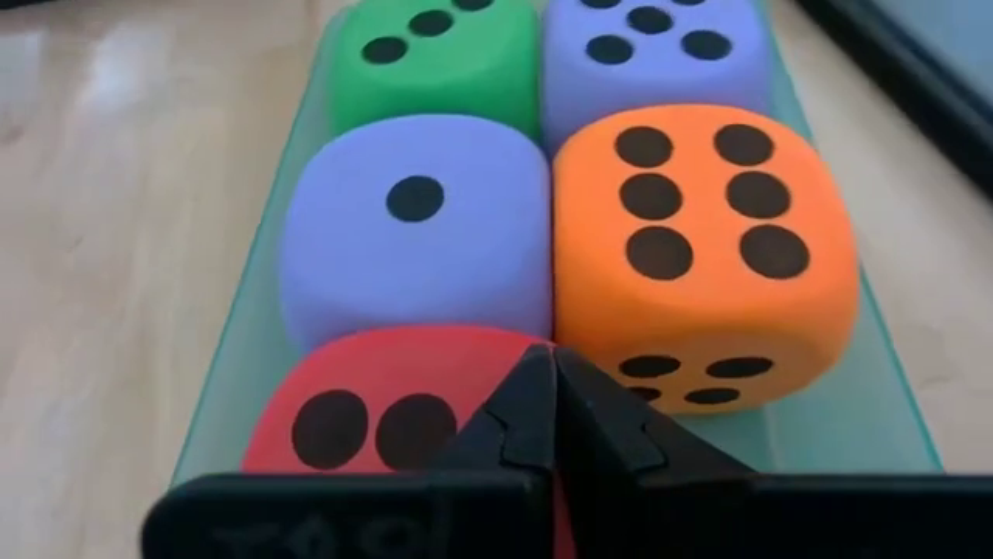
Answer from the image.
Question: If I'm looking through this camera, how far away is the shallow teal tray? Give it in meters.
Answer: 0.132 m or so.

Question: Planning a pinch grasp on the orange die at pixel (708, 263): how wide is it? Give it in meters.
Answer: It's about 0.062 m across.

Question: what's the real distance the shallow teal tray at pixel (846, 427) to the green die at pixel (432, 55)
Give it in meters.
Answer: ~0.153 m

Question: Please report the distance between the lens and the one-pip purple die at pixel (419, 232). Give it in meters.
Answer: Its depth is about 0.115 m.

